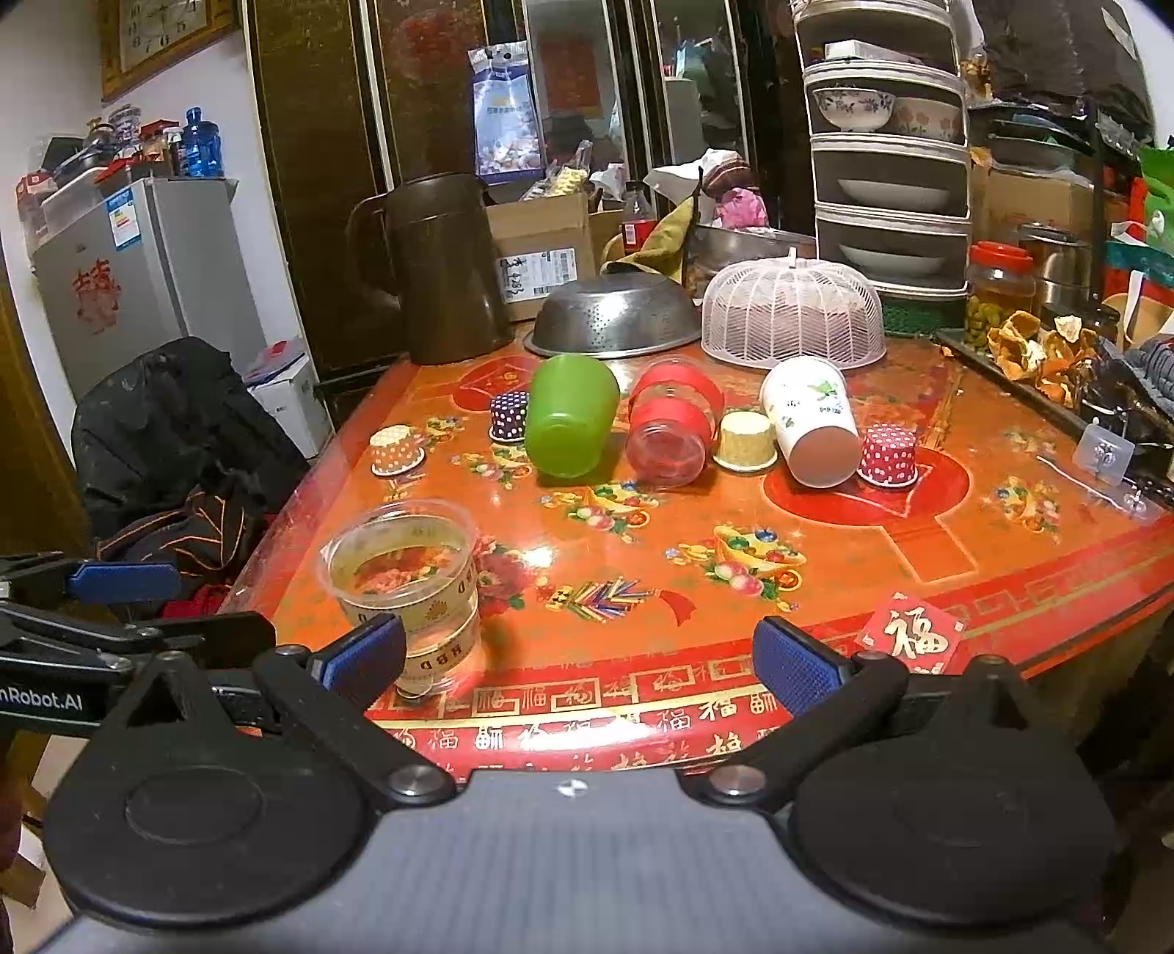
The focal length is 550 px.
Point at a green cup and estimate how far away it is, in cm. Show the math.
Location: (572, 389)
Edges: (528, 404), (610, 427)
Span in pixels = √((610 − 528)² + (427 − 404)²) = 85 px
Physical span ≈ 6.2 cm
Distance from the camera = focal length × physical span / span in pixels = 550 × 6.2 / 85 = 40.1 cm
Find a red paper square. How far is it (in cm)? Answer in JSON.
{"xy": [907, 627], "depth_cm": 23.8}
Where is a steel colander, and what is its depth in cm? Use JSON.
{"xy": [633, 312], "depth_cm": 63.9}
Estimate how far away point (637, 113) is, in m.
1.098
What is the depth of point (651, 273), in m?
0.763
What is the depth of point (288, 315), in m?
1.671
